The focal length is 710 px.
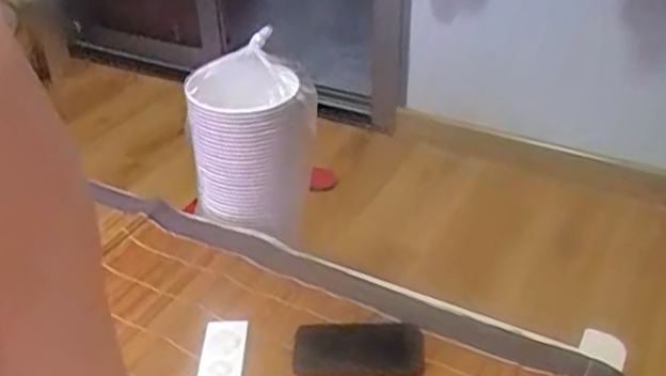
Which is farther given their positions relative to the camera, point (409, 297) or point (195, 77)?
point (195, 77)

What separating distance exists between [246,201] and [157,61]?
1708mm

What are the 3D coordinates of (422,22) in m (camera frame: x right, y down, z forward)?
(0.309, -0.571, 2.449)

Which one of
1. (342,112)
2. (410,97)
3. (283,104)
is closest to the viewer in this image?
(283,104)

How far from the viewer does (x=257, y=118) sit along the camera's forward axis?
3.380 ft

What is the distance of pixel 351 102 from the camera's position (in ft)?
7.350

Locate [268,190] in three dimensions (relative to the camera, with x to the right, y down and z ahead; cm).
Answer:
(-9.9, 0.4, 108.9)

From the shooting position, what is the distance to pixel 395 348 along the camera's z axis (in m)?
0.808

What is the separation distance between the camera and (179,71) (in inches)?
100.03

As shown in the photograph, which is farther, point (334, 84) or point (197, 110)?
point (334, 84)

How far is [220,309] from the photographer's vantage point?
0.908 meters

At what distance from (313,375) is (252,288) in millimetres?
159

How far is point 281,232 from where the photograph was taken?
1.093 metres

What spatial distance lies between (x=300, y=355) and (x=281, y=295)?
0.097 metres

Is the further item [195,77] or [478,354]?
[195,77]

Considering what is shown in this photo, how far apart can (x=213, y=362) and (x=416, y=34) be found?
1958mm

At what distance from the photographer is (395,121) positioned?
81.12 inches

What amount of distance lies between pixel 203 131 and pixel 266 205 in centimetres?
15.0

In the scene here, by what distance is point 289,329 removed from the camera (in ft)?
2.837

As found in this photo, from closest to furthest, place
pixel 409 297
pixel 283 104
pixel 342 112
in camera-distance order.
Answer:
pixel 409 297
pixel 283 104
pixel 342 112

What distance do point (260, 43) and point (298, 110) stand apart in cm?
12.6

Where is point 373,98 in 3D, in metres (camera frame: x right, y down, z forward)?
(0.123, -0.274, 2.171)

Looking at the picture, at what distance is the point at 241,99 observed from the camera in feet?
3.295
